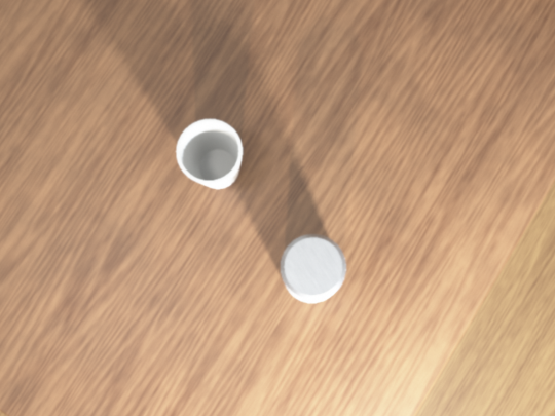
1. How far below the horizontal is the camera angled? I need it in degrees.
82°
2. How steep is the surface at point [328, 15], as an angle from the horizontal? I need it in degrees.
0°
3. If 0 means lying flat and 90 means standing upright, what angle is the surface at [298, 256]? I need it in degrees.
0°
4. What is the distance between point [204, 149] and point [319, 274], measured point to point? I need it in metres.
0.221 m
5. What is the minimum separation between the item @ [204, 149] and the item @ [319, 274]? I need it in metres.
0.096 m
